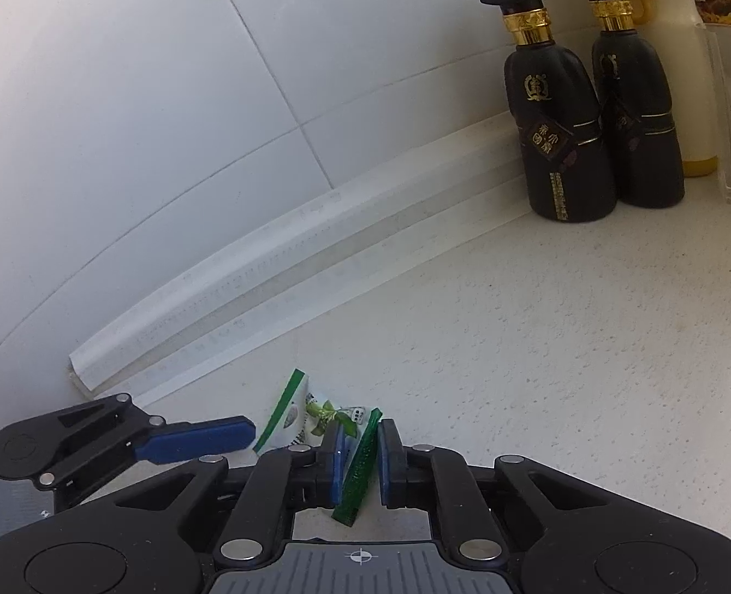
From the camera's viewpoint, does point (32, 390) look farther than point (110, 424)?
Yes

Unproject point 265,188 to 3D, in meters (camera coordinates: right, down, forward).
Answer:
(-0.053, -0.058, 0.208)

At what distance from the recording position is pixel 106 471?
11.3cm

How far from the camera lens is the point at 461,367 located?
168 mm

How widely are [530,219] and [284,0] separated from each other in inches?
7.29

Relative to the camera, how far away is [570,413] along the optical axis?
12.9 cm

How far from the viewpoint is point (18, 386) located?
21.7 centimetres

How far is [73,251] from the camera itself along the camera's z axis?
192mm

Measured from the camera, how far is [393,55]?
7.35 inches

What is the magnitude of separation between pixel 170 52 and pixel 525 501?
0.225 m

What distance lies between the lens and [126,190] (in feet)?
0.615

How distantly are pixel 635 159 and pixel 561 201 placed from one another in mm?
54

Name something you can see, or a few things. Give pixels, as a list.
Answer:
- white moulding strip [279,295]

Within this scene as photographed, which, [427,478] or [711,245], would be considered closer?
[427,478]

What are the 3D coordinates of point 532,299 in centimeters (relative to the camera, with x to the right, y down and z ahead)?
(7.8, 0.0, 18.1)

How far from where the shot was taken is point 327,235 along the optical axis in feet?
0.702

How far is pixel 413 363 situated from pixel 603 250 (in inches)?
4.58
